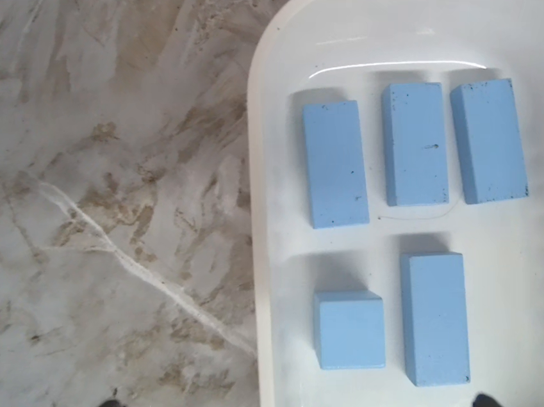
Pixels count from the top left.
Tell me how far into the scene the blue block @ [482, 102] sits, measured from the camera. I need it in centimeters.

About 22.7 centimeters from the camera.

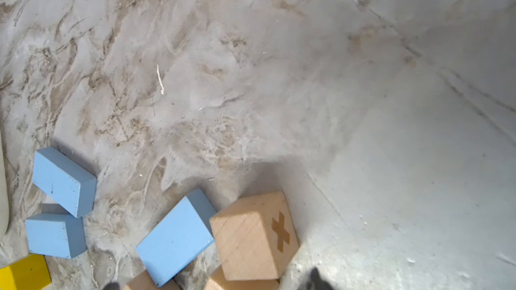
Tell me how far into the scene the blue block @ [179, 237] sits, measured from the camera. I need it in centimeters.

About 20.0 centimeters from the camera.

